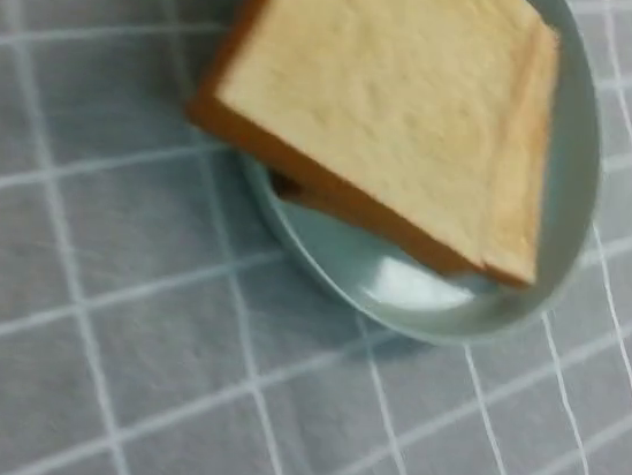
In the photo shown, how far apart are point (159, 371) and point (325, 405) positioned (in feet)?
0.20

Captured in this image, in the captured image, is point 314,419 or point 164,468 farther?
point 314,419

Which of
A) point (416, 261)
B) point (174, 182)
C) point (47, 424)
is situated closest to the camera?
point (47, 424)

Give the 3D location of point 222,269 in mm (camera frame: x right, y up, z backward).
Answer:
(-29, -10, -332)

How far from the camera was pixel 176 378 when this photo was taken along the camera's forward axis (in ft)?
1.04

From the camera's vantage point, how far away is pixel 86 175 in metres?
0.31

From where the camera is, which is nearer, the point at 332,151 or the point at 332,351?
the point at 332,151

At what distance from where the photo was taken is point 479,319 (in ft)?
1.28

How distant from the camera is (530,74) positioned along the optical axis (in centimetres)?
39.9

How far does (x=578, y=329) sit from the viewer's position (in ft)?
1.44

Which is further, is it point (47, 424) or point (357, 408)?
point (357, 408)

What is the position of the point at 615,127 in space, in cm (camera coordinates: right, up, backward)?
(14.1, 5.2, -47.9)

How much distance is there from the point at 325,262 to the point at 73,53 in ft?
0.34

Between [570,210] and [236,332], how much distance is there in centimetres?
16.8

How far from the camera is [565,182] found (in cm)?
43.5

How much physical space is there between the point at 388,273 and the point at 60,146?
0.12 m

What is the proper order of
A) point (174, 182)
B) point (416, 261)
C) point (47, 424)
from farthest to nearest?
point (416, 261) > point (174, 182) > point (47, 424)

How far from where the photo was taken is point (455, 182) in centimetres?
35.4

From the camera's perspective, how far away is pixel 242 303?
336 mm

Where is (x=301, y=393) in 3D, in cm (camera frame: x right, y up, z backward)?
(-0.5, -5.1, -34.5)

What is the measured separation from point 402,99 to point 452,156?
0.093ft

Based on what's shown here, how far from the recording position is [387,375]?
36.8cm
